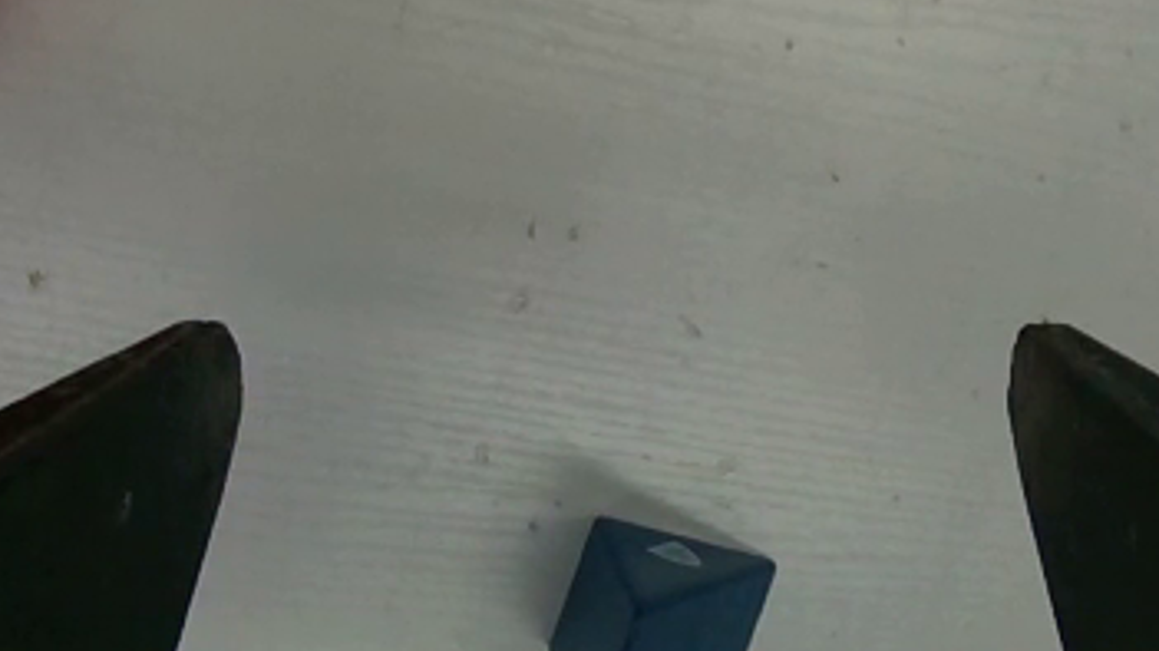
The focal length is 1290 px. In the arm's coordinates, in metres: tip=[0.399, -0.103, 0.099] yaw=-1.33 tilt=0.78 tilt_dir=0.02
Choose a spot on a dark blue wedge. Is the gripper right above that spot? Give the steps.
Dark blue wedge: pixel (662, 632)
Where the gripper would land: (523, 288)
Gap right in the picture ~ 0.021 m
Gap up in the picture ~ -0.058 m
Picture right, in the arm's axes = (cos(yaw), sin(yaw)) = (cos(-1.33), sin(-1.33)) = (0.238, -0.971)
Picture up, in the arm's axes = (-sin(yaw), cos(yaw)) = (0.971, 0.238)
Move = gap right * picture right + gap up * picture up = 0.021 * (0.238, -0.971) + (-0.058) * (0.971, 0.238) = (-0.051, -0.034) m
Goal = tip + move = (0.399, -0.103) + (-0.051, -0.034) = (0.348, -0.137) m
Length of the move = sqrt((-0.051)**2 + (-0.034)**2) = 0.061 m
Lined up (within 0.02 m)? 0.061 >= 0.02, so no
